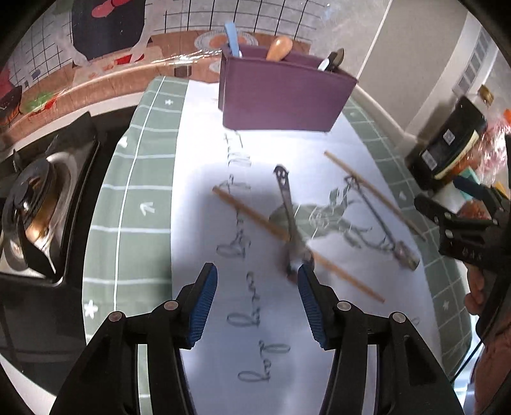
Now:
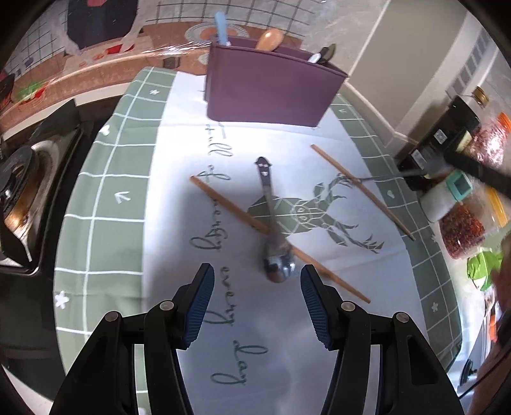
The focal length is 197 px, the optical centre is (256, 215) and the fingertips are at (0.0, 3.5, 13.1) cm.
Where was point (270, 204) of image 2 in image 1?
[290, 211]
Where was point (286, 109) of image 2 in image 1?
[299, 116]
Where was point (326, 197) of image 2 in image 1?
[341, 202]
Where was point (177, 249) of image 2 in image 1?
[204, 257]
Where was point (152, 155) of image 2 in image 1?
[173, 166]
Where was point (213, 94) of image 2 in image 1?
[228, 104]
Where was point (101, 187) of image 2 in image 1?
[125, 199]
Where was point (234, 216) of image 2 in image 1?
[256, 224]
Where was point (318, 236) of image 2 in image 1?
[335, 240]
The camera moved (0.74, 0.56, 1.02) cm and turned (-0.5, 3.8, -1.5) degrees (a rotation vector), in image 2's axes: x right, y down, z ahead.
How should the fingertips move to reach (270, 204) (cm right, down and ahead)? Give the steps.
In image 1: (290, 211)
Lens distortion: small
With the camera's turn undone = (290, 211) rotated by (0.5, -3.8, 1.5) degrees = (277, 210)
Disparity in x = 277 - 270 = 7 px, too small to triangulate
Depth ~ 18.8 cm
Right of the camera = (x - centre x) * depth / focal length = (270 - 256) * 18.8 / 197 = 1.3 cm
Down from the camera = (y - centre y) * depth / focal length = (204 - 215) * 18.8 / 197 = -1.0 cm
Offset = (right, down, depth) - fingertips = (1.3, -1.0, 18.8) - (0.0, 3.5, 13.1) = (1.3, -4.5, 5.7) cm
Would closing now pinch that exact spot? no
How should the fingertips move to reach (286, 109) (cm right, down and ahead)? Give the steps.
In image 1: (299, 116)
Lens distortion: too large to triangulate
Depth ~ 24.0 cm
Right of the camera ~ 4.1 cm
Down from the camera ~ -14.7 cm
Offset = (right, down, depth) - fingertips = (4.1, -14.7, 24.0) - (0.0, 3.5, 13.1) = (4.1, -18.2, 10.9) cm
Would closing now pinch that exact spot? no
